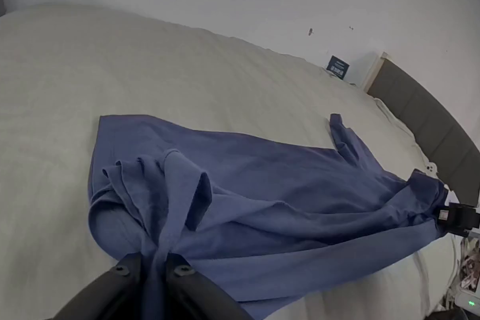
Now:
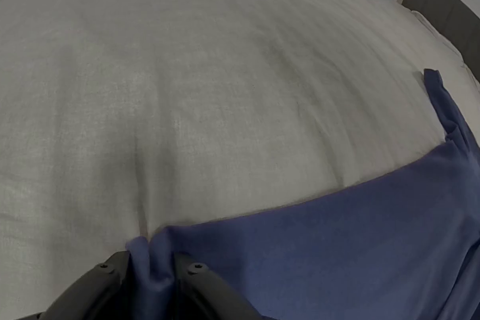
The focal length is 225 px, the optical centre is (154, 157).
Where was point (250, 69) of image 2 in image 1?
[204, 122]
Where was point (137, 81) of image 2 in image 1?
[141, 114]
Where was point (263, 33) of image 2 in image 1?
[220, 103]
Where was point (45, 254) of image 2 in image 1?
[82, 180]
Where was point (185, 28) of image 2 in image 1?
[173, 91]
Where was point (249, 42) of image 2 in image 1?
[209, 107]
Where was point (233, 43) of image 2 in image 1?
[199, 105]
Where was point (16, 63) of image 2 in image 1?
[63, 79]
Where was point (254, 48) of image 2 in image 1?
[211, 110]
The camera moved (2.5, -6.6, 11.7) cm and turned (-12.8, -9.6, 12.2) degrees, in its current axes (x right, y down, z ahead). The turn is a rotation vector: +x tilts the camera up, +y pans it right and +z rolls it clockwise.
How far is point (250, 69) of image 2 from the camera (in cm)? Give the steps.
Same point in image 1: (204, 122)
Lens distortion: too large to triangulate
Estimated depth ≈ 16.1 cm
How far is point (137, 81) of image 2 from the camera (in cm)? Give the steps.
Same point in image 1: (141, 114)
Lens distortion: small
Corrected for the turn = (141, 114) rotated by (12.8, 9.6, -12.2) degrees = (164, 59)
Disparity in x = 164 - 137 = 27 px
Pixels from centre = 164 - 154 = 10 px
Depth = (focal length * move right - pixels from centre * move ahead) / disparity = (225 * 2.5 - 10 * 11.7) / 27 = (562.5 - 117) / 27 = 445.5 / 27 = 16.5 cm
